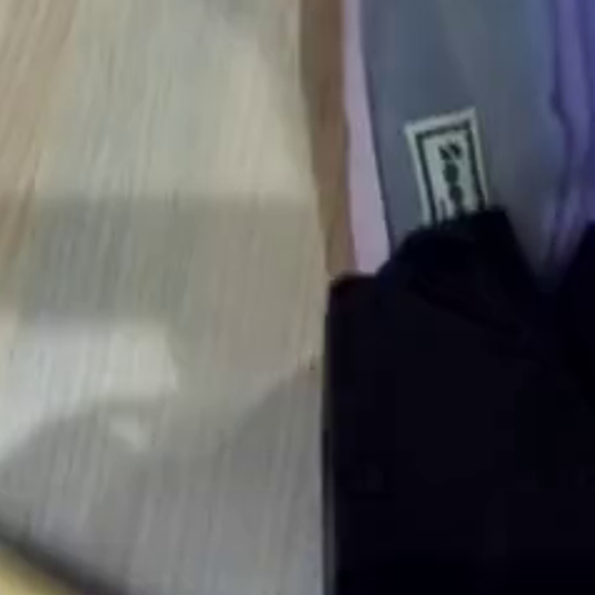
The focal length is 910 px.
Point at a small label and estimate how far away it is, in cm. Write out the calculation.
Pixel: (446, 138)
Endpoints: (415, 175), (480, 160)
Apparent size = √((480 - 415)² + (175 - 160)²) = 67 px
Real size ≈ 1.3 cm
Distance = focal length × real size / apparent size = 910 × 1.3 / 67 = 17.7 cm
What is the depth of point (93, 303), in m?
0.243
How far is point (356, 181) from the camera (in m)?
0.266
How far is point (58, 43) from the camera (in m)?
0.254
